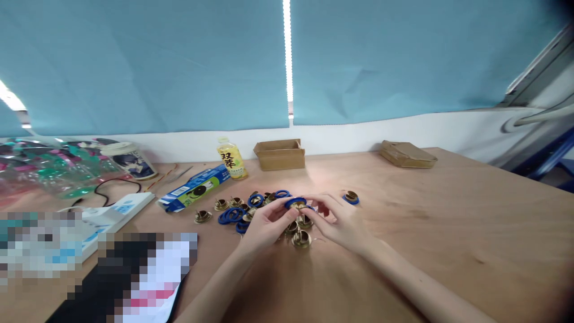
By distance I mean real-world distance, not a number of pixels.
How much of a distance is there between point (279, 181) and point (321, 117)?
0.38 meters

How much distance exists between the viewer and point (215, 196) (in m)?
0.45

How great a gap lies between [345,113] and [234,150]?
0.48m

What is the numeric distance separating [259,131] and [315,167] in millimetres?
317

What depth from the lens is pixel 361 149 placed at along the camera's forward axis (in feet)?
2.18

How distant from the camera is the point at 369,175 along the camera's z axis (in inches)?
19.60

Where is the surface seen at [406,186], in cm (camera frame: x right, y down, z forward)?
(35.2, 11.0, 43.7)

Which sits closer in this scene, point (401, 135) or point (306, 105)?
point (306, 105)

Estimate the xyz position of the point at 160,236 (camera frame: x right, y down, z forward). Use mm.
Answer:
(-324, 250, 344)

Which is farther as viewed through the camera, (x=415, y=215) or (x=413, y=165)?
(x=413, y=165)

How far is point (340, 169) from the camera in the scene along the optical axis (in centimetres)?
54.1

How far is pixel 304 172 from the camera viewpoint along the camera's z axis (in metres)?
0.54

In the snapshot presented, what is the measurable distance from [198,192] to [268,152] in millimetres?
275

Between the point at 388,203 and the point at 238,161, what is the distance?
1.555ft

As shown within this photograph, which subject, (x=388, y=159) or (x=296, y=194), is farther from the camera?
(x=388, y=159)

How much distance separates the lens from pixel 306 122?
1.942 ft

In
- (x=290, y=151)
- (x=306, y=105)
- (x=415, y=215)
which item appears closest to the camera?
(x=415, y=215)

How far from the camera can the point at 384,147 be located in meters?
0.61

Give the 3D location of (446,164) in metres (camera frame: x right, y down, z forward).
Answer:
(0.609, 0.025, 0.556)

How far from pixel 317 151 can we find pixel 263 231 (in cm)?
50.5

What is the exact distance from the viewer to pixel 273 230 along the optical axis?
218mm

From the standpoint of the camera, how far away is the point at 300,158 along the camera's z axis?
0.53 m

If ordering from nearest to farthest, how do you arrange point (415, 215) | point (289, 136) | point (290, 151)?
point (415, 215)
point (290, 151)
point (289, 136)
